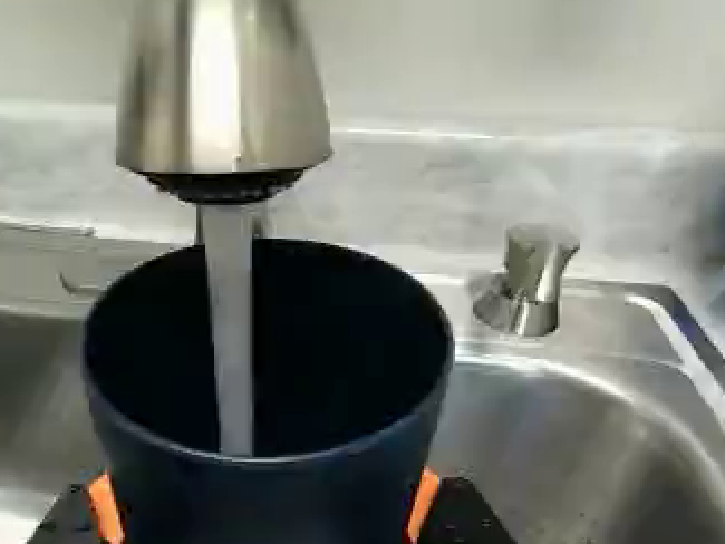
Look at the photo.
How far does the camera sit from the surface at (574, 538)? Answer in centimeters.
33.9 cm
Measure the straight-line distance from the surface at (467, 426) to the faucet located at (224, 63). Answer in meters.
0.291 m
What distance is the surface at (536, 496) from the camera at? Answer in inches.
13.9 in
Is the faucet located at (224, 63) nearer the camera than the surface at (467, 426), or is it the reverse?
the faucet located at (224, 63)
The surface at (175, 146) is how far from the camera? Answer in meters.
0.115 m
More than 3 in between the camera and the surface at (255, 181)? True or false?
true
